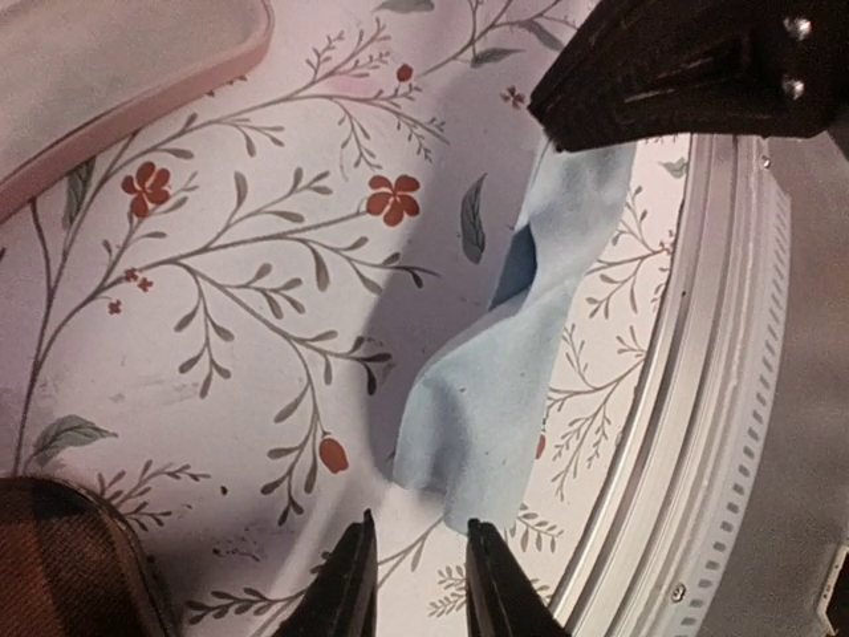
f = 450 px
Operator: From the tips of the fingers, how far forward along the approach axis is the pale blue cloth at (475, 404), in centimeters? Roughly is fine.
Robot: 3
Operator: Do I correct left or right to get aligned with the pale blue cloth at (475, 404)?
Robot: right
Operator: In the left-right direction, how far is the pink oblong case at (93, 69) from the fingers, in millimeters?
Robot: left by 99
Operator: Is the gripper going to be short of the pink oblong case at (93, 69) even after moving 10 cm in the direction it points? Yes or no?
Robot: No
